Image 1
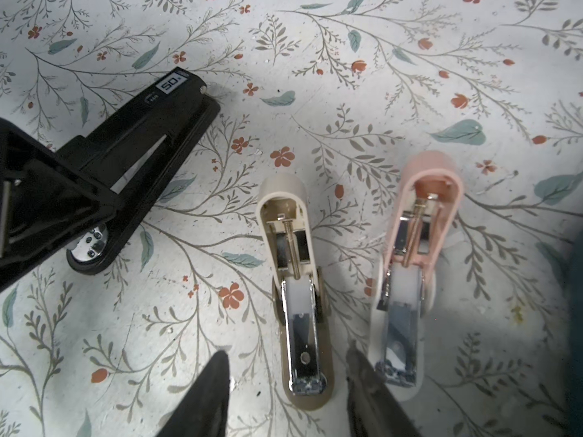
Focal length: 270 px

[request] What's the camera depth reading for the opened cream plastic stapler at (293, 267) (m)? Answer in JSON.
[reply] {"estimate_m": 0.14}
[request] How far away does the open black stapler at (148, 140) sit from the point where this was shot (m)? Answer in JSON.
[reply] {"estimate_m": 0.18}
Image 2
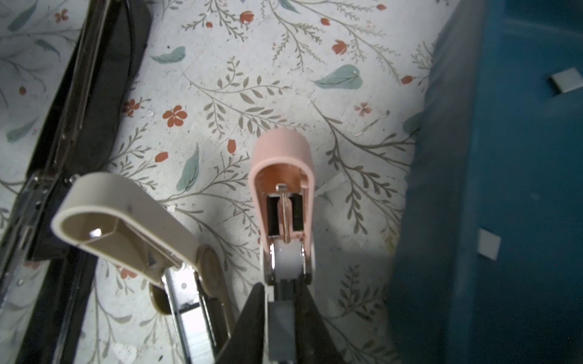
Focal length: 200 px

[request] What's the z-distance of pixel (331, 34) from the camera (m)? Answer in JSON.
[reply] {"estimate_m": 0.15}
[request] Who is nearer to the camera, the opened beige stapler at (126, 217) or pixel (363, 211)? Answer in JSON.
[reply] {"estimate": "opened beige stapler at (126, 217)"}
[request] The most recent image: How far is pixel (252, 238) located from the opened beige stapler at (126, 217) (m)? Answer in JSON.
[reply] {"estimate_m": 0.07}
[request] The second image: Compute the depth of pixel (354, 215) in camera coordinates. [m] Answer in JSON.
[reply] {"estimate_m": 0.13}
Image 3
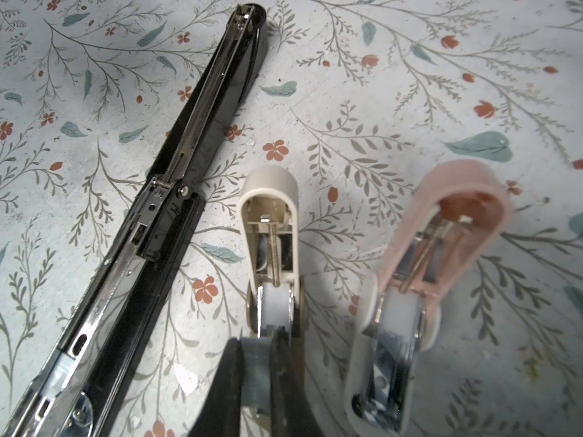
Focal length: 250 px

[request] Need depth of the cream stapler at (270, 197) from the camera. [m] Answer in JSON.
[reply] {"estimate_m": 0.08}
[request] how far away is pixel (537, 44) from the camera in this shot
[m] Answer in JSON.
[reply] {"estimate_m": 0.18}
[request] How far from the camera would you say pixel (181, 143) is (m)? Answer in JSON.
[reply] {"estimate_m": 0.14}
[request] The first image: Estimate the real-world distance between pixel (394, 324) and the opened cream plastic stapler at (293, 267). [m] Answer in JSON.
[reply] {"estimate_m": 0.06}
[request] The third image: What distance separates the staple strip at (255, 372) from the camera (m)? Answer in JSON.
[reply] {"estimate_m": 0.08}
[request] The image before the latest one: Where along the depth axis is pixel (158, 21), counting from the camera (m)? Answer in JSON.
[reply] {"estimate_m": 0.17}
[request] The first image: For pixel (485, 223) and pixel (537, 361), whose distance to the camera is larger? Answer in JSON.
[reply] {"estimate": "pixel (485, 223)"}
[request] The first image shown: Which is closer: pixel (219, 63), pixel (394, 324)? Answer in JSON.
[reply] {"estimate": "pixel (394, 324)"}
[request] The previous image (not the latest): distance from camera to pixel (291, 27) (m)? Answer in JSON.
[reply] {"estimate_m": 0.16}
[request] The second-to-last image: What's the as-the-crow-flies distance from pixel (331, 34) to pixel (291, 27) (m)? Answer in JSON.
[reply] {"estimate_m": 0.03}
